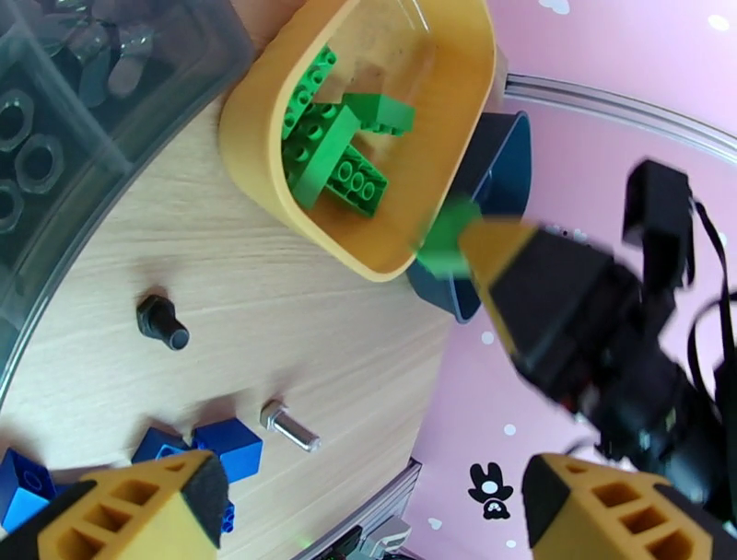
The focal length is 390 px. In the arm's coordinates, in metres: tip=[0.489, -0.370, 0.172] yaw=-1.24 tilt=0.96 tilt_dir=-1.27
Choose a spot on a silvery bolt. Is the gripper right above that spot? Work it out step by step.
Silvery bolt: pixel (290, 428)
Spot straight below the gripper: (126, 296)
Offset right in the image ≈ 0.075 m
Offset up in the image ≈ -0.141 m
Image right, in the arm's axes = (cos(yaw), sin(yaw)) = (cos(-1.24), sin(-1.24)) = (0.325, -0.946)
Image up, in the arm's axes = (-sin(yaw), cos(yaw)) = (0.946, 0.325)
Move = offset right × image right + offset up × image up = 0.075 × (0.325, -0.946) + (-0.141) × (0.946, 0.325) = (-0.109, -0.117) m
Goal = tip + move = (0.489, -0.370) + (-0.109, -0.117) = (0.380, -0.487) m
Length of the move = √((-0.109)² + (-0.117)²) = 0.160 m
Lined up (within 0.02 m)? 0.160 ≥ 0.02, so no
